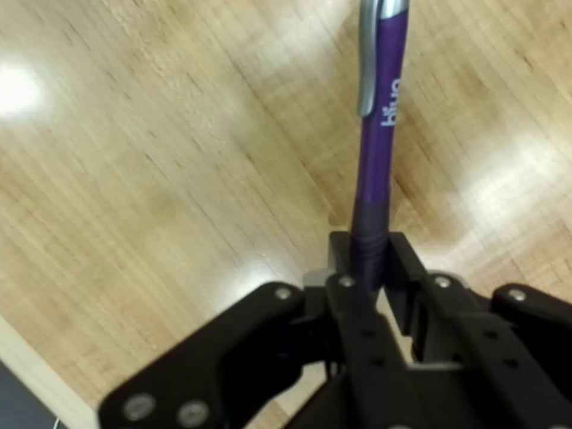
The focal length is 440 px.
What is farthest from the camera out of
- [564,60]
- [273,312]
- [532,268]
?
[532,268]

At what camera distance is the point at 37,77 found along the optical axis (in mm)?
184

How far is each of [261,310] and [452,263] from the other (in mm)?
120

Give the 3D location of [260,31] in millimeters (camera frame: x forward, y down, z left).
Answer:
(177, -74, 10)

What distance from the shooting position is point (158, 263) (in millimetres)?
203

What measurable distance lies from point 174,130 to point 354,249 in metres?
0.094

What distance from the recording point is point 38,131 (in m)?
0.189

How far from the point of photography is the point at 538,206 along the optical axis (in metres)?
0.190

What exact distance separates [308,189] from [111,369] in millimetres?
134

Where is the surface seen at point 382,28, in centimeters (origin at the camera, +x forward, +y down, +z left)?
(13.0, -5.5, -2.9)

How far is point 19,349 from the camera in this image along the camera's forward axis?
0.713ft

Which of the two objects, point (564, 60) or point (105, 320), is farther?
point (105, 320)

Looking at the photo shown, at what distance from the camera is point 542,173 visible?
0.613ft

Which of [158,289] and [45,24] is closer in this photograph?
[45,24]

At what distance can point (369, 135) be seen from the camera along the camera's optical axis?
143mm

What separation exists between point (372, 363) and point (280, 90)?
0.127 m

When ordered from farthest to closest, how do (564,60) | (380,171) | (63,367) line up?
(63,367)
(564,60)
(380,171)

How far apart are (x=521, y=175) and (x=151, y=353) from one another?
19.0 centimetres

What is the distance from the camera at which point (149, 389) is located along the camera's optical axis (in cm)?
8.5

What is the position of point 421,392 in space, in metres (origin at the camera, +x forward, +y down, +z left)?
(0.085, 0.035, -0.027)

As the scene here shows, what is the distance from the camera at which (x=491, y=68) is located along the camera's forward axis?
0.177m

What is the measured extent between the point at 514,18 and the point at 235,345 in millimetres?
166

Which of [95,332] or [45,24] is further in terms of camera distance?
[95,332]
